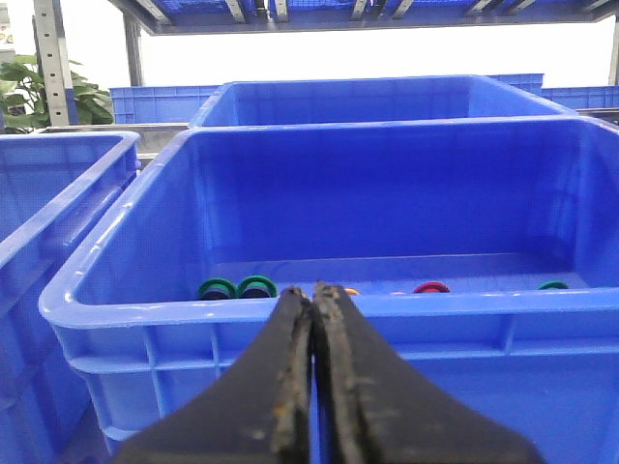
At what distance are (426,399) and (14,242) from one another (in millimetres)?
280

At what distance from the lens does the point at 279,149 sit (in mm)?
496

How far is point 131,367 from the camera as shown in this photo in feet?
0.711

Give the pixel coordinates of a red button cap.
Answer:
[431, 288]

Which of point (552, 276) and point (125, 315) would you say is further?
point (552, 276)

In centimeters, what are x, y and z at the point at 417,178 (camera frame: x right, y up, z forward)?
(11.6, 3.5, 51.4)

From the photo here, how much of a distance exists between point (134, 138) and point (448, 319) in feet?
1.211

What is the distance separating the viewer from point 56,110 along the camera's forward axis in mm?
1310

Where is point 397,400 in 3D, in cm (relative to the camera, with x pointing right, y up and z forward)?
(1.2, -2.6, 6.6)

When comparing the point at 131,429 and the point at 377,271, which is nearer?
the point at 131,429

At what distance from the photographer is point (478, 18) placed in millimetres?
2046

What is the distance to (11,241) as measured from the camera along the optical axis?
276 millimetres

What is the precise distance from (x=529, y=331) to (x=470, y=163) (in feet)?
1.043

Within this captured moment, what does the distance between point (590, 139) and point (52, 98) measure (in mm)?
1300

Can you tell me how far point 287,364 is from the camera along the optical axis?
0.079 metres

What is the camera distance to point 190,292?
44.2 centimetres

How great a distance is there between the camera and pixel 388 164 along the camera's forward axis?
0.507 metres

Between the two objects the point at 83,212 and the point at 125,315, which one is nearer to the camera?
the point at 125,315
